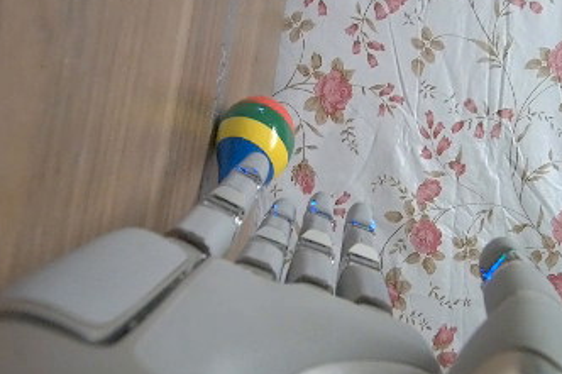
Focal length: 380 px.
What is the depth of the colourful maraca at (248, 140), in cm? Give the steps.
Real span ≈ 5.5 cm
Edge pixels: (217, 140), (293, 140)
Span in the image = 293 − 217 = 76 px
Distance from the camera = focal length × real span / span in the image = 380 × 5.5 / 76 = 27.5 cm
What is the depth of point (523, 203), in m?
0.575
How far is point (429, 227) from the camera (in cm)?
56.5
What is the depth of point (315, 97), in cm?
55.7
